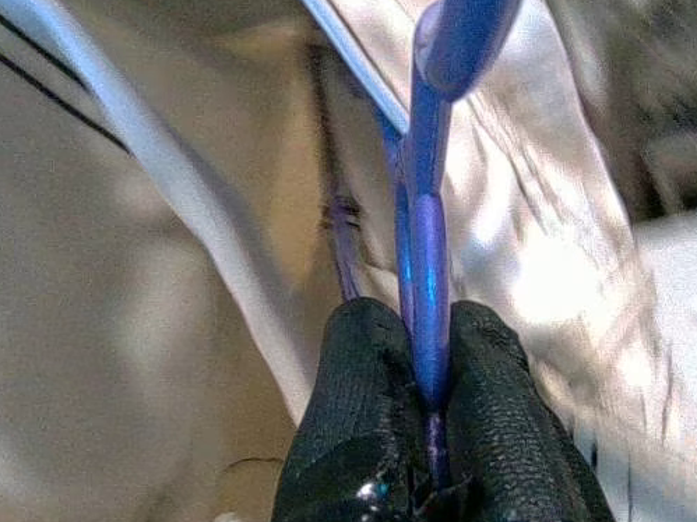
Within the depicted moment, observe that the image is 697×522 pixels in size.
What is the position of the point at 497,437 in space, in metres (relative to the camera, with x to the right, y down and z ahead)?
(0.017, 0.020, 0.062)

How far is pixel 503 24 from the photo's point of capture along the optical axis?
56mm

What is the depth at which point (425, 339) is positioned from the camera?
7.6 centimetres

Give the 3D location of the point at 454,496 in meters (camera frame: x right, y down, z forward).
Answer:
(0.012, 0.026, 0.060)

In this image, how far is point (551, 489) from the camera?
59 mm

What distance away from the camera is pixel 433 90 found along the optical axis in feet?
0.218

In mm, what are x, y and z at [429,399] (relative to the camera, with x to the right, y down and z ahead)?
(11, 18, 74)

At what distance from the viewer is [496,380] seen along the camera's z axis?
70 millimetres

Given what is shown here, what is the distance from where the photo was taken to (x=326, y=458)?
6.1 centimetres

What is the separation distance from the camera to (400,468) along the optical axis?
60 mm

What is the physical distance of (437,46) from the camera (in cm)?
6.1

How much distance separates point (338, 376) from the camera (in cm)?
7.1
